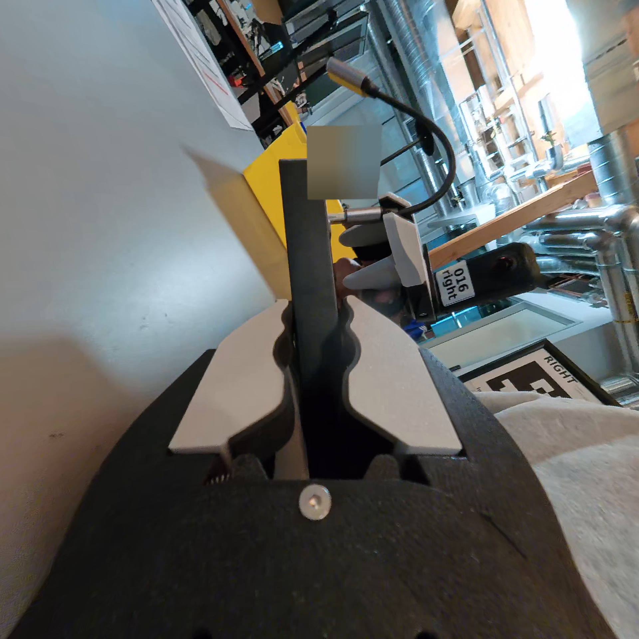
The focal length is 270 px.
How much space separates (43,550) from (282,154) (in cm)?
41.0

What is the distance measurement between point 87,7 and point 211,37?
4.252 m

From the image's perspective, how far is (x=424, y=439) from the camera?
0.064 meters

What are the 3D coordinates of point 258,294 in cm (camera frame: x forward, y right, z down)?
(26.2, -6.0, -2.4)

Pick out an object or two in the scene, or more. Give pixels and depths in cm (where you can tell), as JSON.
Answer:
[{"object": "yellow bin", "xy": [266, 186], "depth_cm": 38.6}, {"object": "flat black USB hub", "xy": [306, 242], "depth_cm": 12.5}, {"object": "grey USB plug", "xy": [363, 216], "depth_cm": 16.3}, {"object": "free grey connector", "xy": [345, 74]}]

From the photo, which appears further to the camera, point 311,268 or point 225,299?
point 225,299

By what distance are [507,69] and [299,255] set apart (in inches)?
177.22

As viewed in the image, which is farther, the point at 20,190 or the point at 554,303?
the point at 554,303

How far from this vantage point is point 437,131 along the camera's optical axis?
0.164 metres

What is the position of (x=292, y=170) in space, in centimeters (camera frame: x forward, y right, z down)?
(12.6, -1.3, -7.0)

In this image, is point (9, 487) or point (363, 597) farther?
point (9, 487)

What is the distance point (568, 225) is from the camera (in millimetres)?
2363

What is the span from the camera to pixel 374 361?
0.088 metres

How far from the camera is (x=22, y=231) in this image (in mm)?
101

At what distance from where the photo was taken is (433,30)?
11.902ft

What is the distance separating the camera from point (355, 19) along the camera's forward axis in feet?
3.344

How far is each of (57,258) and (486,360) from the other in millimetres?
3721

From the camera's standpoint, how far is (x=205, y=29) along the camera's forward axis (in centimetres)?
308.7
